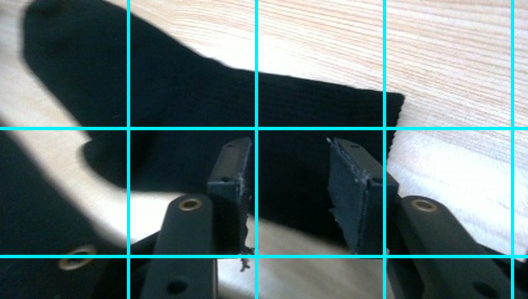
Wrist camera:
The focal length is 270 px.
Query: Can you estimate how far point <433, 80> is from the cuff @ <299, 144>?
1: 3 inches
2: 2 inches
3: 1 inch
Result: 1
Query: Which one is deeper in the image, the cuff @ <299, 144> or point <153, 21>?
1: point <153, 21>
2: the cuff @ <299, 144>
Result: 1
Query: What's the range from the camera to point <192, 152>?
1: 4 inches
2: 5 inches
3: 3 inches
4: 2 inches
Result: 2
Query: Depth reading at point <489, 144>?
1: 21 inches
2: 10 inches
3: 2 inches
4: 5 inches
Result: 4
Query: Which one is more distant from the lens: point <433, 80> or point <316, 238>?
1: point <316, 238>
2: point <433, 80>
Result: 2
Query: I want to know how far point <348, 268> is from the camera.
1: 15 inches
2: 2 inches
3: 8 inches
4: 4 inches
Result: 4
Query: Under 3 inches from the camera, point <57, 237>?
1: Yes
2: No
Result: 2
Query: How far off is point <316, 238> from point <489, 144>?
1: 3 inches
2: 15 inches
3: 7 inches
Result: 1
